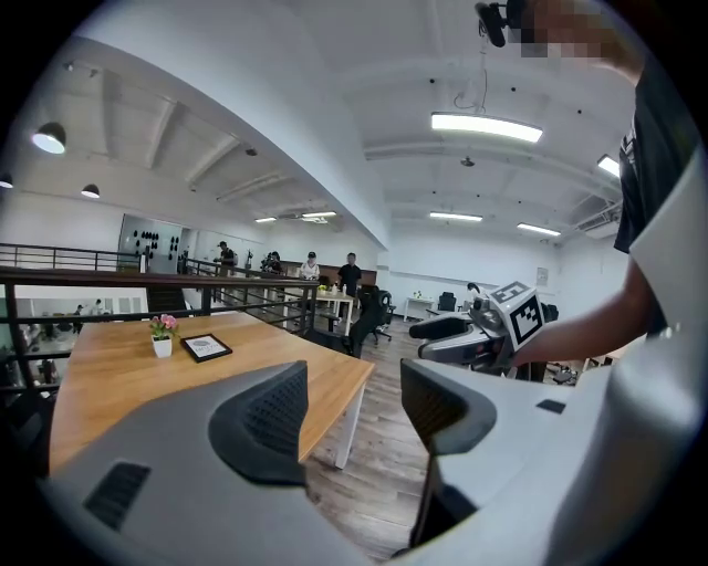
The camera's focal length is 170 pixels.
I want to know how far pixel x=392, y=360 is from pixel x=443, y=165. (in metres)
3.55m
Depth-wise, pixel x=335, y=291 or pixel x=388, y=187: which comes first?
pixel x=335, y=291
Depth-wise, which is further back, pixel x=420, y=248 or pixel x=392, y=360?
pixel x=420, y=248
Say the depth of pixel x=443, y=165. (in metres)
2.56m
